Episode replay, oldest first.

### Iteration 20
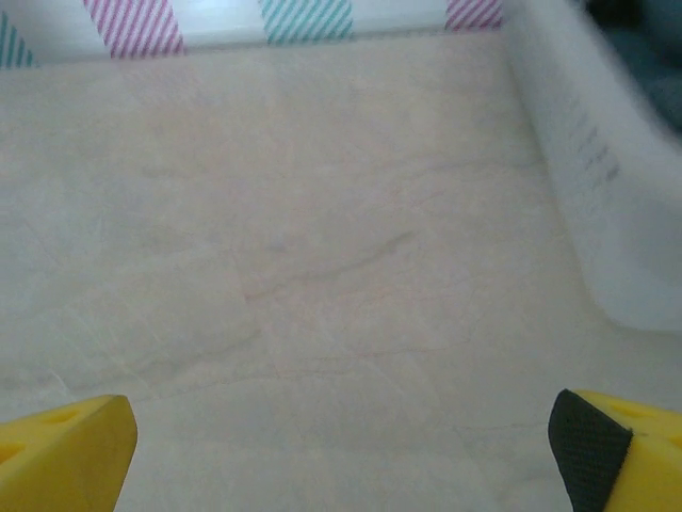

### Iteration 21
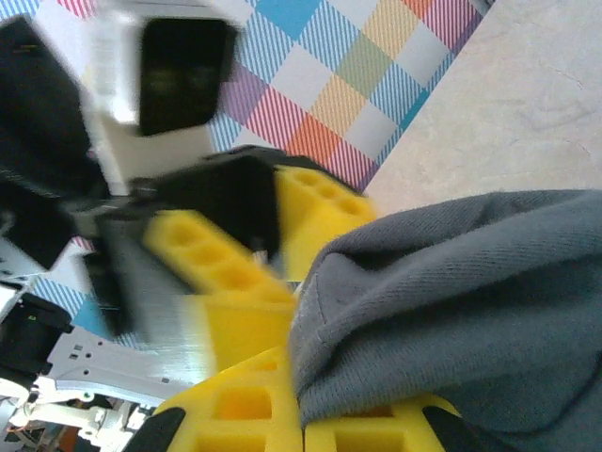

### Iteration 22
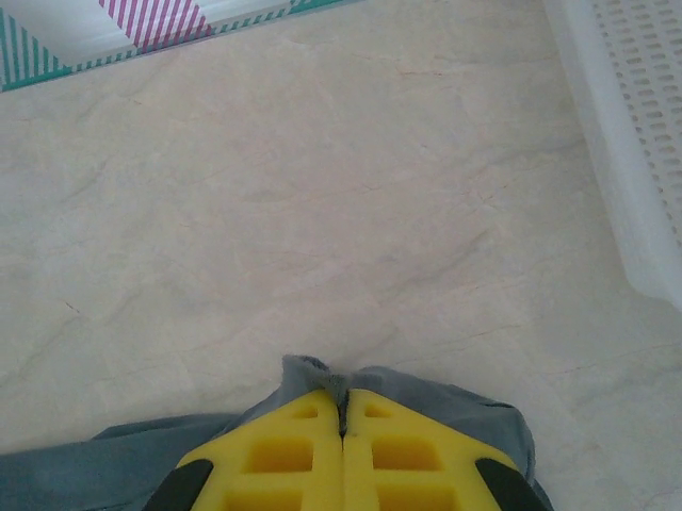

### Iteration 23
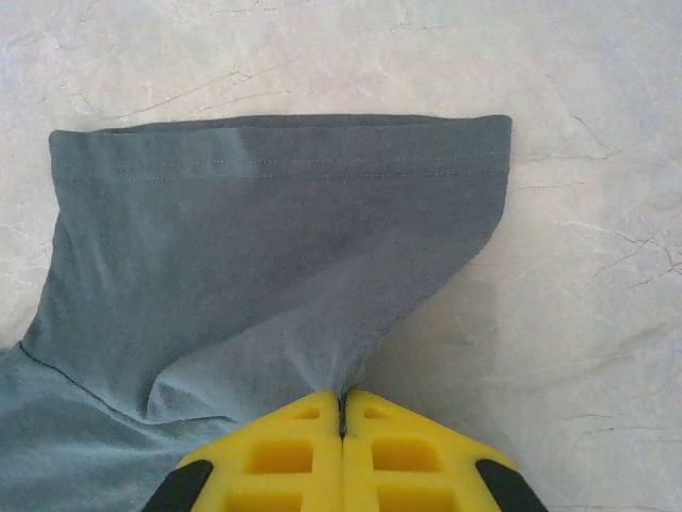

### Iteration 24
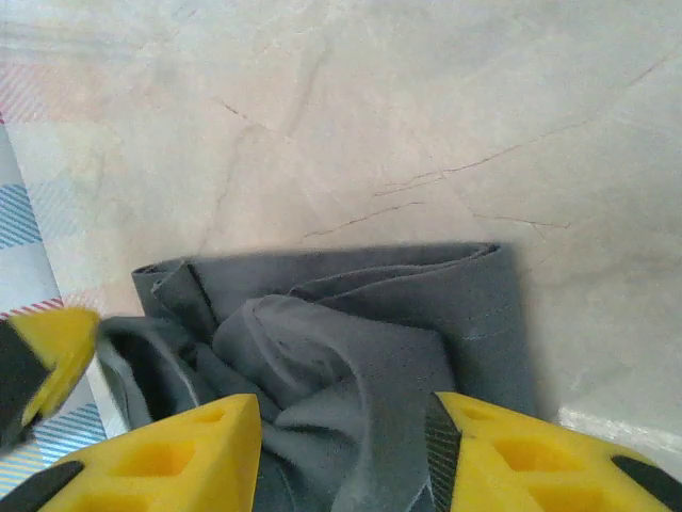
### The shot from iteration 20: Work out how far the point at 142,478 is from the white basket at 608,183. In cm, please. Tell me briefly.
The distance is about 20.3 centimeters.

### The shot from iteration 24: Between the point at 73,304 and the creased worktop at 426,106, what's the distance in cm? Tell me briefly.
Around 55.9 centimeters.

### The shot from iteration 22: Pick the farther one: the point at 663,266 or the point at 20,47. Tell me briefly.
The point at 20,47 lies farther out.

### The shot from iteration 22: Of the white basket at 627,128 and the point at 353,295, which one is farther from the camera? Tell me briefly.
Farther: the point at 353,295

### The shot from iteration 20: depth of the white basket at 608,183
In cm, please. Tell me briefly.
Somewhere near 13.9 centimeters.

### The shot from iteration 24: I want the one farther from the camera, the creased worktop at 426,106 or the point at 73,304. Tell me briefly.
The point at 73,304 is the farther one.

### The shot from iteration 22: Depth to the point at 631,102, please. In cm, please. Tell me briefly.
That's 30.0 centimeters.

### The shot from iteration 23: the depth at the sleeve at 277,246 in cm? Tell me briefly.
Roughly 18.2 centimeters from the viewpoint.

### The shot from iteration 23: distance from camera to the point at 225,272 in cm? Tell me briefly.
Somewhere near 18.7 centimeters.

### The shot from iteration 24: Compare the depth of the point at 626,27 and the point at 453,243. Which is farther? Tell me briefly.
My answer is the point at 453,243.

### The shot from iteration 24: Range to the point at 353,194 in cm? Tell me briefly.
Close to 16.2 centimeters.

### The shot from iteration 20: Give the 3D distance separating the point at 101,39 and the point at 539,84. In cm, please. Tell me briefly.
approx 42.7 centimeters

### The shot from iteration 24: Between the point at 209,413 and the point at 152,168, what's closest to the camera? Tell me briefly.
The point at 209,413 is closest.

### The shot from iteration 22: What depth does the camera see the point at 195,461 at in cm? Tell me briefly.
It's roughly 6.4 centimeters from the lens.

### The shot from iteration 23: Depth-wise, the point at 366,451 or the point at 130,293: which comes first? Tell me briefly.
The point at 366,451 is nearer the lens.

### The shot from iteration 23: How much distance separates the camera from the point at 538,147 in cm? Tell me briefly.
It's about 16.0 centimeters away.

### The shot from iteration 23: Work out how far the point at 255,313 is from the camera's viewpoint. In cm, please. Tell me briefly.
It's 18.5 centimeters away.

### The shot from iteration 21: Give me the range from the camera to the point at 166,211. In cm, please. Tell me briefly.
The depth is 12.8 centimeters.

